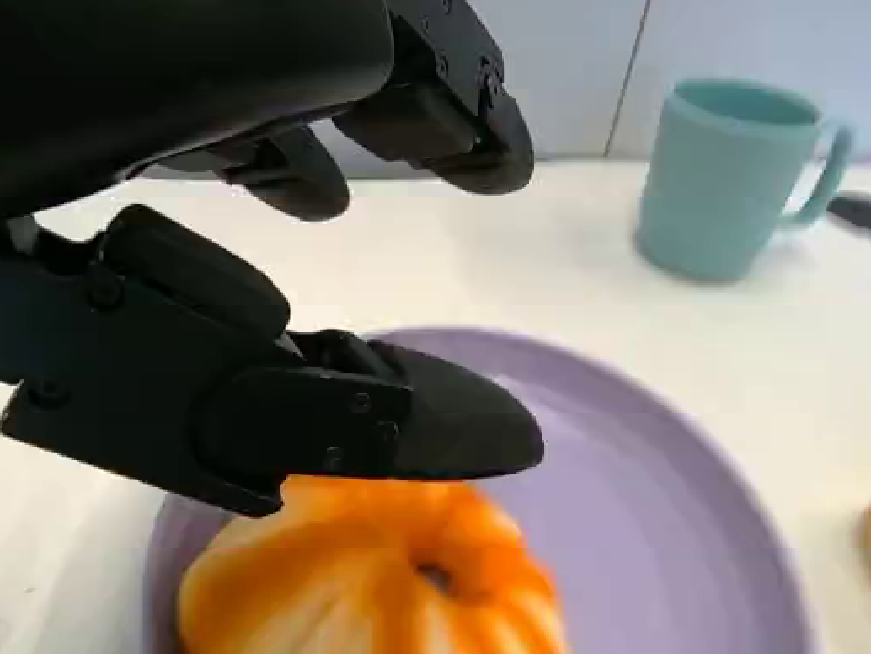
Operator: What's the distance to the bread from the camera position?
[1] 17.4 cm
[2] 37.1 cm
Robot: 1
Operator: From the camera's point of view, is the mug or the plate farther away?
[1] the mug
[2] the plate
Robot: 1
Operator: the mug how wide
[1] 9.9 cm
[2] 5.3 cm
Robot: 1
